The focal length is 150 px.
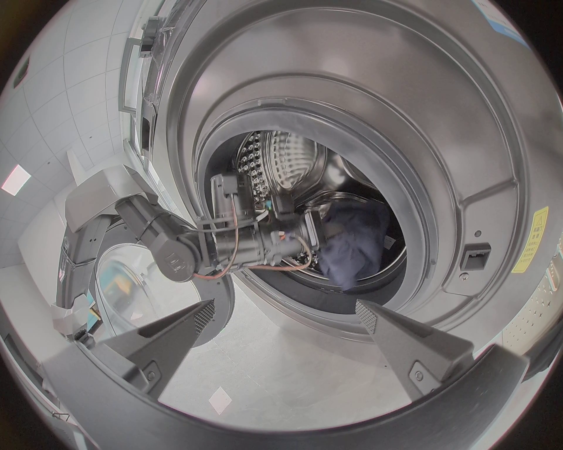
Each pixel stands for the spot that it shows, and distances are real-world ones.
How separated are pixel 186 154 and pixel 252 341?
0.711 meters

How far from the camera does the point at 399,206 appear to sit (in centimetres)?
7.9

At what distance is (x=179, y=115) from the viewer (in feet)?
0.456

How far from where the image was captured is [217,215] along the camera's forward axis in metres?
0.177

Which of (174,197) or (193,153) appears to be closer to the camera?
(193,153)

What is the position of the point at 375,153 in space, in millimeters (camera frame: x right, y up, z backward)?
(51, 39, -71)

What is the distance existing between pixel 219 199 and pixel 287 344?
0.589 meters

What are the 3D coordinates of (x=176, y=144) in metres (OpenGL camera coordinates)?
(-0.153, 0.116, -0.179)

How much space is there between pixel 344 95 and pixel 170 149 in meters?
0.250

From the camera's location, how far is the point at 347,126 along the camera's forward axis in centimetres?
7.1

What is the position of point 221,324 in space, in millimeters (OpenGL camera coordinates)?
(-165, -278, -355)

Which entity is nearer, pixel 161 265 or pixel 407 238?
pixel 407 238

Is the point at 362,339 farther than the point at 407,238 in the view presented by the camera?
Yes

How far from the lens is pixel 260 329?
59.6 centimetres

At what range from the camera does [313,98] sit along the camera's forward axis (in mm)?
72

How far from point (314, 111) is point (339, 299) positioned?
10.87 inches

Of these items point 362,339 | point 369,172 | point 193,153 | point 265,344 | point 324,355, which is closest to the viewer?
point 369,172

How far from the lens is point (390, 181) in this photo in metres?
0.074

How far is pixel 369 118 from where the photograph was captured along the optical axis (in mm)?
65

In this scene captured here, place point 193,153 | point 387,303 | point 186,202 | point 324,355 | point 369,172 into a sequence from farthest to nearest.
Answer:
point 324,355
point 186,202
point 193,153
point 387,303
point 369,172

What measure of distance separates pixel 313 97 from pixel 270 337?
72.3 centimetres

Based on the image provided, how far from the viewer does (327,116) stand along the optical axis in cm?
7.3

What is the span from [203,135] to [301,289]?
0.311 metres
